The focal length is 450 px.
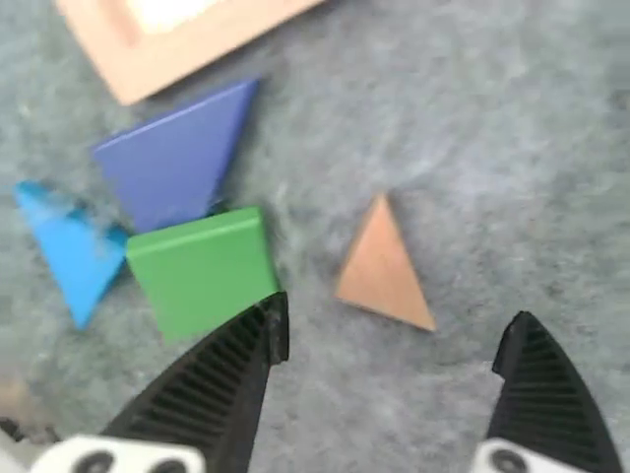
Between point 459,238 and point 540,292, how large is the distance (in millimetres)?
32

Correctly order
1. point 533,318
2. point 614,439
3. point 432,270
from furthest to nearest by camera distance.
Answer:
point 614,439 > point 432,270 > point 533,318

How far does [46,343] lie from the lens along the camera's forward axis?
0.153m

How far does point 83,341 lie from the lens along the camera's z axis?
152 mm

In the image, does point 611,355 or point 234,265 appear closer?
point 234,265

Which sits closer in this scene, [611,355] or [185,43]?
[185,43]

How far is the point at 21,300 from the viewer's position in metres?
0.146

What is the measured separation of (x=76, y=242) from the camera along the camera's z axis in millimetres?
126

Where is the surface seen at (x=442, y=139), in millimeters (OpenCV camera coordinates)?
(34, -24, 116)

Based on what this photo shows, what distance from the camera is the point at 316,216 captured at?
0.421 feet

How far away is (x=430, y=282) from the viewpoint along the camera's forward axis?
13.7 cm

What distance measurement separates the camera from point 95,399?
0.163 m

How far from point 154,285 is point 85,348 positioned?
52mm

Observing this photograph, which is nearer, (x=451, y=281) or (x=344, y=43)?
(x=344, y=43)

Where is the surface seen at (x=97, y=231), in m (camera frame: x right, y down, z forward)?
(-0.060, 0.000, 0.126)

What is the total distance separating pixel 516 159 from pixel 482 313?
0.051 metres

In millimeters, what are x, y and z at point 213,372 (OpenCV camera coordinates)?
(-20, 29, 93)

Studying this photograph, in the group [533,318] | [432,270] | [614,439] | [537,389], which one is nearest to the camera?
[537,389]

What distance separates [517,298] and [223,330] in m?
0.091

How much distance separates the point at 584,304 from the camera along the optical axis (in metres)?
0.137

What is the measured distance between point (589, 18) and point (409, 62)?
0.041 metres

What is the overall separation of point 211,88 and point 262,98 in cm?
1.3

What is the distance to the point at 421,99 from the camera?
0.112 m
